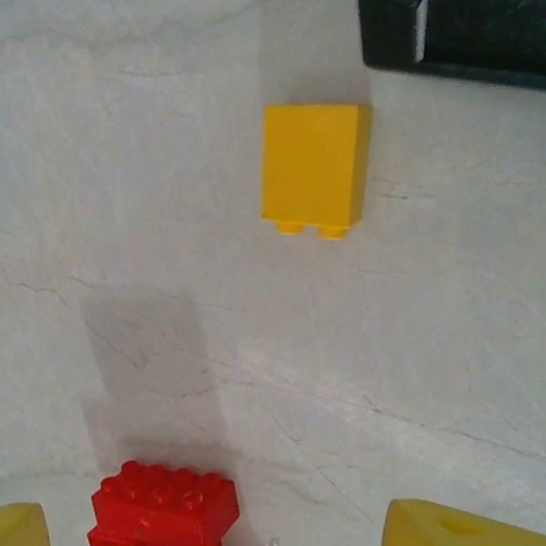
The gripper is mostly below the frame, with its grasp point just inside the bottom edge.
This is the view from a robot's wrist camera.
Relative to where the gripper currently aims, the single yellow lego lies 33 mm to the right and 40 mm up.
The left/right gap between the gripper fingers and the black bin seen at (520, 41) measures 69 mm to the right.
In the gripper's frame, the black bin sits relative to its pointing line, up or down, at 75 mm up.
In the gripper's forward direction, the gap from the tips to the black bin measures 71 mm.
